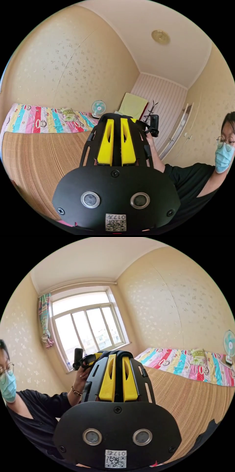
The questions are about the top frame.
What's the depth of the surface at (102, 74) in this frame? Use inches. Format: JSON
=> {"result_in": 69.6}
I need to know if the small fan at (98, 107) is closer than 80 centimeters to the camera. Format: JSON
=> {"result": false}
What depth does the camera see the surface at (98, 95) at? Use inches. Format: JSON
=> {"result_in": 80.2}
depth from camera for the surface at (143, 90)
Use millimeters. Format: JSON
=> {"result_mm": 2810}
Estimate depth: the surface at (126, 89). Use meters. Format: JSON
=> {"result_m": 2.841}
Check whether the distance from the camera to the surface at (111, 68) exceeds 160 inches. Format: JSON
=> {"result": false}
